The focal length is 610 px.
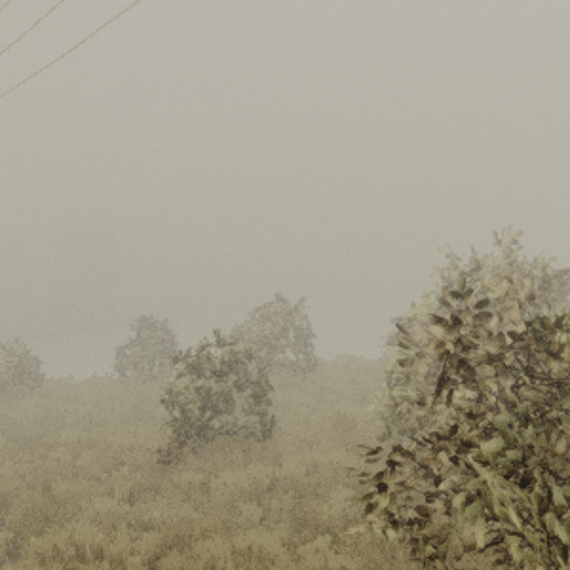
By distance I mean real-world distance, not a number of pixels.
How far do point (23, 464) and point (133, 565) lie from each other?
6.33 m

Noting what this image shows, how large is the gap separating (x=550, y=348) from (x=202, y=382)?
7.27 meters

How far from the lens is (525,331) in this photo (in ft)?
18.7

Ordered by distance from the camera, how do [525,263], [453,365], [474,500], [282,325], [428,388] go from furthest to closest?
[282,325], [525,263], [428,388], [474,500], [453,365]

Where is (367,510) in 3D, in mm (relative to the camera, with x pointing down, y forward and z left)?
(2007, 6301, -666)

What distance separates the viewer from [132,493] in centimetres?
1131

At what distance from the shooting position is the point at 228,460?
1111cm

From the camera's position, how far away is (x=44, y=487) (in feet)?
36.6

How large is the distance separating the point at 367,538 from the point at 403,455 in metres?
2.34

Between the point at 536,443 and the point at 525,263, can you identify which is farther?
the point at 525,263

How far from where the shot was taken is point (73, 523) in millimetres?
8908

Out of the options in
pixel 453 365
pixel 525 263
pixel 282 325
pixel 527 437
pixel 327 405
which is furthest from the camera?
pixel 282 325

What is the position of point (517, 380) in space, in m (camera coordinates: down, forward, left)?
(0.84, 6.53, -2.11)

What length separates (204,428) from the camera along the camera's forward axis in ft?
42.2

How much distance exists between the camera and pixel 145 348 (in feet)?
72.9

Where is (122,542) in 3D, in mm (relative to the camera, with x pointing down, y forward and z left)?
(3261, 8298, 2173)

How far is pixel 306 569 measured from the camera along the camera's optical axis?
24.9ft

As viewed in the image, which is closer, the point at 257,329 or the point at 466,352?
the point at 466,352

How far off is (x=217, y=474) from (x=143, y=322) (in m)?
12.5

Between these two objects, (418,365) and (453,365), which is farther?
(418,365)

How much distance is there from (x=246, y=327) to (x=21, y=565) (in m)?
12.7
